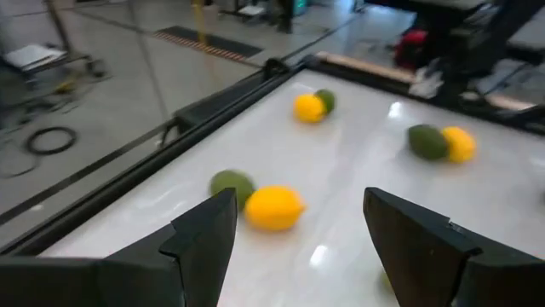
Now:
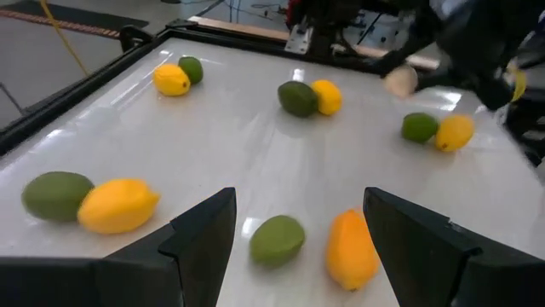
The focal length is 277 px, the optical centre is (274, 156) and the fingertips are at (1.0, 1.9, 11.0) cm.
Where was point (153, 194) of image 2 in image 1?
[301, 205]
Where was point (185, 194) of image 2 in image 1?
[321, 209]
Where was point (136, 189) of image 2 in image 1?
[290, 198]
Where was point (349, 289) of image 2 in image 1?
out of view
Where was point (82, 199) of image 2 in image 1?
[248, 196]
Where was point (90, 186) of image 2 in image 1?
[253, 187]
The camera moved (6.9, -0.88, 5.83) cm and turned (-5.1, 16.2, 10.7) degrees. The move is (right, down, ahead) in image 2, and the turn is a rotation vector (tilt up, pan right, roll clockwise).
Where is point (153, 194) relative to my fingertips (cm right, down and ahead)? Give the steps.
Same point in image 1: (301, 205)
Lens distortion: small
Corrected for the turn = (301, 205) rotated by (5.1, -16.2, -10.7) degrees = (229, 182)
Disparity in x = 229 − 153 = 76 px
Pixels from centre = 229 − 274 = -45 px
Depth = (focal length × move right − pixels from centre × move ahead) / disparity = (277 × 6.9 − (-45) × 5.83) / 76 = (1911.3 − (-262.35)) / 76 = 2173.65 / 76 = 28.6 cm
Right of the camera = (x − centre x) × depth / focal length = (153 − 274) × 28.6 / 277 = -12.5 cm
Down from the camera = (y − centre y) × depth / focal length = (194 − 156) × 28.6 / 277 = 3.9 cm
Offset = (right, down, depth) − fingertips = (-12.5, 3.9, 28.6) − (1.0, 1.9, 11.0) = (-13.5, 2.0, 17.6) cm
If I closed now, would that point be between the fingertips? no
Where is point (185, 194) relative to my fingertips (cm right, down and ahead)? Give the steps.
Same point in image 1: (321, 209)
Lens distortion: small
Corrected for the turn = (321, 209) rotated by (5.1, -16.2, -10.7) degrees = (249, 181)
Disparity in x = 249 − 185 = 64 px
Pixels from centre = 249 − 274 = -25 px
Depth = (focal length × move right − pixels from centre × move ahead) / disparity = (277 × 6.9 − (-25) × 5.83) / 64 = (1911.3 − (-145.75)) / 64 = 2057.05 / 64 = 32.1 cm
Right of the camera ≈ -10.5 cm
Down from the camera ≈ 4.4 cm
Offset = (right, down, depth) − fingertips = (-10.5, 4.4, 32.1) − (1.0, 1.9, 11.0) = (-11.5, 2.5, 21.1) cm
If I closed now, would that point be between the fingertips? no
